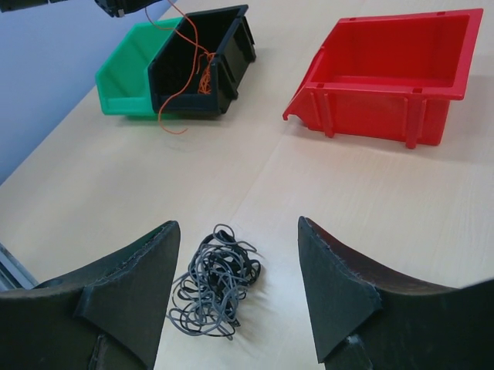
Input: Quick one: depth of the black plastic bin at pixel (239, 54), in inches?
Output: Estimated at 18 inches.
Input: Set the gripper width for the red bin at pixel (383, 79): how wide is it, in inches?
Output: My estimate is 5 inches.
Input: Please report the distance between the lens and the red bin at pixel (383, 79). Measure in inches.
Output: Roughly 15 inches.
